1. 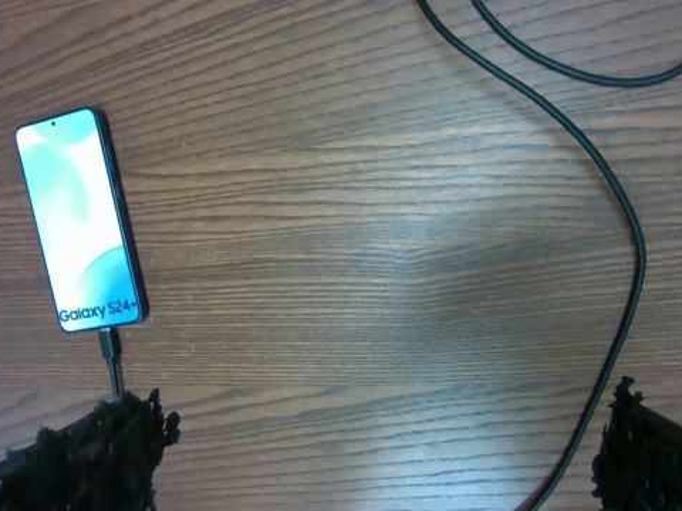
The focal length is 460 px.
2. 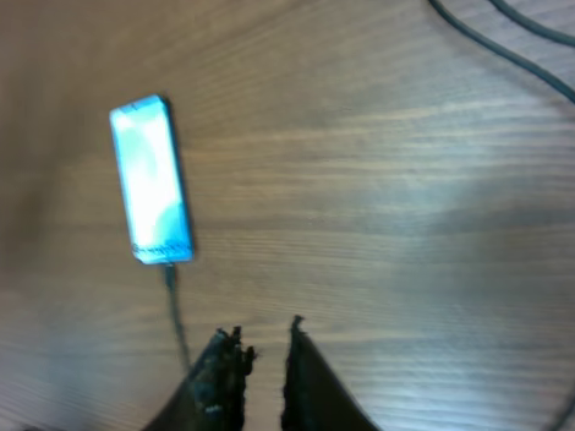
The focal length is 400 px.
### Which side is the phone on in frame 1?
left

